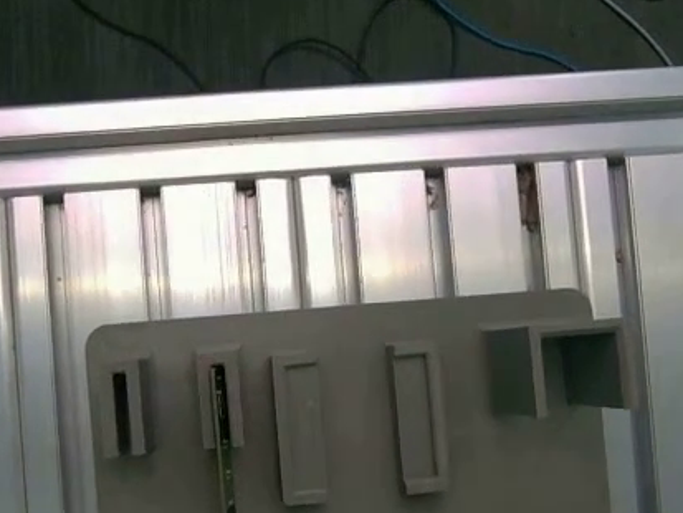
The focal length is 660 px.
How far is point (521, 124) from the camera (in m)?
0.285
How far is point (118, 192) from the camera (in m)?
0.272
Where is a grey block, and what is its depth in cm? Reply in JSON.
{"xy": [530, 366], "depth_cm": 23.0}
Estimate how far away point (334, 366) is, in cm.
26.2
